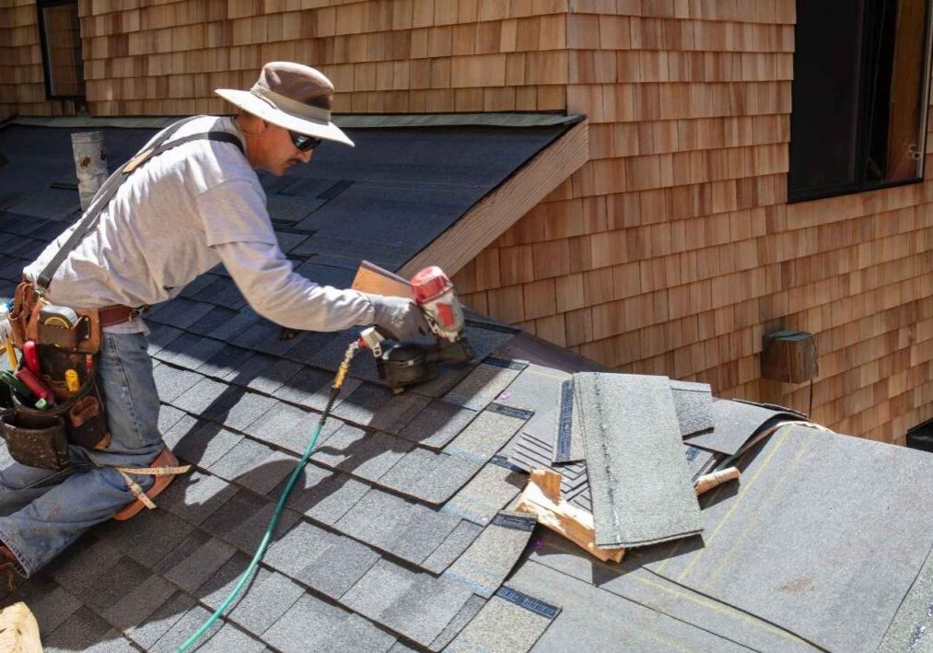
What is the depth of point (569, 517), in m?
2.725
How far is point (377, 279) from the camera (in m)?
3.639
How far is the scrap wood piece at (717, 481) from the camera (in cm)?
277.7
